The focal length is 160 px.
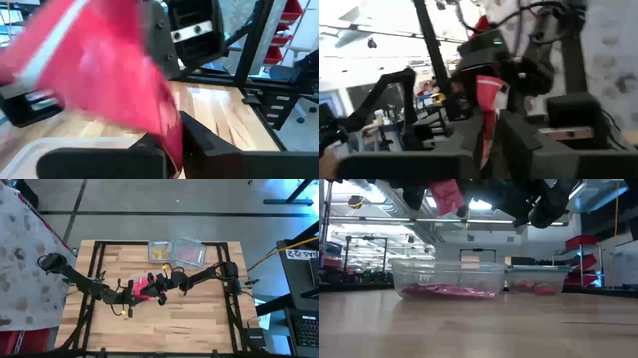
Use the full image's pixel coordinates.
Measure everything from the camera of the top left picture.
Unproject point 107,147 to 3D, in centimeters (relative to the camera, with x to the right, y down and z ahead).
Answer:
(-12.1, 12.8, 36.6)

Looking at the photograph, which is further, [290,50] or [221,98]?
[290,50]

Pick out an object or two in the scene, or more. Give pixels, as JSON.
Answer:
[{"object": "packet", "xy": [99, 75]}]

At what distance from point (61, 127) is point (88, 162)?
0.452 meters

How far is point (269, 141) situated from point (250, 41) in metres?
0.342

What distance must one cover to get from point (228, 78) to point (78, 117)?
1.876ft

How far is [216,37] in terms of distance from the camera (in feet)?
0.506

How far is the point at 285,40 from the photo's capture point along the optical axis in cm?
251.9

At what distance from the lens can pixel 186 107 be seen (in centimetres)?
51.5

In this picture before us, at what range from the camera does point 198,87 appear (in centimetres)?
63.7

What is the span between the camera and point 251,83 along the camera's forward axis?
2.083 ft

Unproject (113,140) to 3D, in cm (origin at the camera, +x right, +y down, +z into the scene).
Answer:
(-11.2, 11.8, 38.2)

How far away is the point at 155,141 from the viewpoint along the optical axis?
6.3cm

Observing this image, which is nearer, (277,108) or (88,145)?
(88,145)

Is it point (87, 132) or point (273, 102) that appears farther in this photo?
point (273, 102)

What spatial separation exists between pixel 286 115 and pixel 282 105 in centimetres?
5.2

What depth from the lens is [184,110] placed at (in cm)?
50.1

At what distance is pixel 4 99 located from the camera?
0.131 meters
